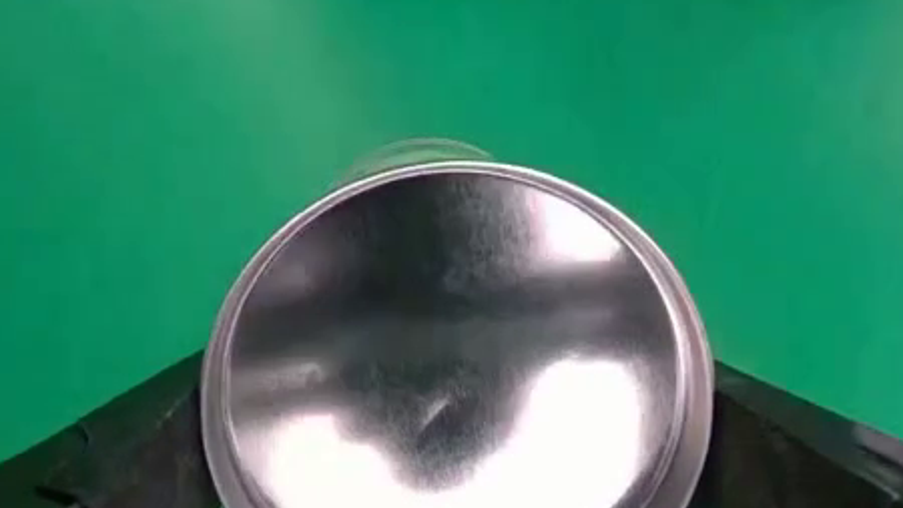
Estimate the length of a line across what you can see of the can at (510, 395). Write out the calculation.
True span ≈ 6.8 cm
Edges: (201, 395), (713, 395)
Apparent span = 713 - 201 = 512 px
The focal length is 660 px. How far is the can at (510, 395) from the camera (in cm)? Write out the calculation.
Distance = focal length * true span / apparent span = 660 * 6.8 / 512 = 8.8 cm
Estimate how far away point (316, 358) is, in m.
0.09
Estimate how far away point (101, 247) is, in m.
0.31
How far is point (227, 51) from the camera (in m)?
0.31
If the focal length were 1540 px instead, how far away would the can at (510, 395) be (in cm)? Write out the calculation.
Distance = focal length * true span / apparent span = 1540 * 6.8 / 512 = 20.5 cm
